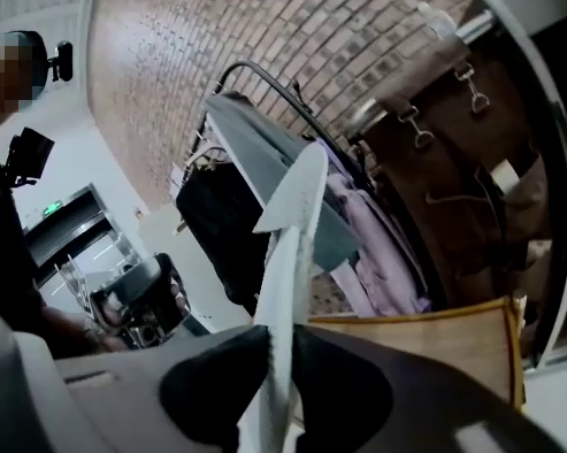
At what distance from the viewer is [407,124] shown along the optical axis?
8.14 inches

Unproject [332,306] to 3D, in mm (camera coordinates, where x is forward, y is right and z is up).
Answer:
(1177, 368, -585)

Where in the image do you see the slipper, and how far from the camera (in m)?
(289,259), 0.114 m

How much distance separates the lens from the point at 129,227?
6.439 ft

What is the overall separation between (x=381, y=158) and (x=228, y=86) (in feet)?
2.829

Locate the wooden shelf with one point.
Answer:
[428, 344]

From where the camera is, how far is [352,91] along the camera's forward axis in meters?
0.527

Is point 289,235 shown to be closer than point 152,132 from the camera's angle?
Yes

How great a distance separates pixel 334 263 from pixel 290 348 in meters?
0.287

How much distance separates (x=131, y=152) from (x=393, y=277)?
2669 millimetres

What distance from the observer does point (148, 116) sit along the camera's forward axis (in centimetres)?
115.2

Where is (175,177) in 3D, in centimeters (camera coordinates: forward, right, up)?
(139.3, -96.3, 45.3)

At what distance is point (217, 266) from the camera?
0.667 meters

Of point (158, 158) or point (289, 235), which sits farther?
point (158, 158)

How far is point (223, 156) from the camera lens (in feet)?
2.429

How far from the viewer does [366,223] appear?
412 mm

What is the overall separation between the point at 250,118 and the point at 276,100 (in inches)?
13.87

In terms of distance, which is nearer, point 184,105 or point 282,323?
point 282,323

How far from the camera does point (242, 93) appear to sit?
728 millimetres
